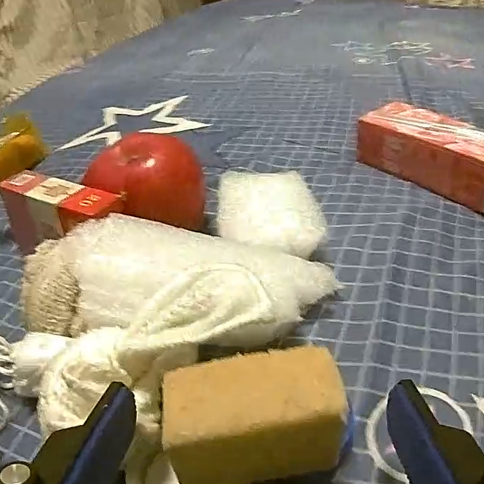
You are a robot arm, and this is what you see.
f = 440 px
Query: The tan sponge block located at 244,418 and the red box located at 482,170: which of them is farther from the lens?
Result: the red box
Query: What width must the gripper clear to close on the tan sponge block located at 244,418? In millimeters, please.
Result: 49 mm
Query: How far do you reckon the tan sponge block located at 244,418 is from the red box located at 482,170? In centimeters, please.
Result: 19.9 cm
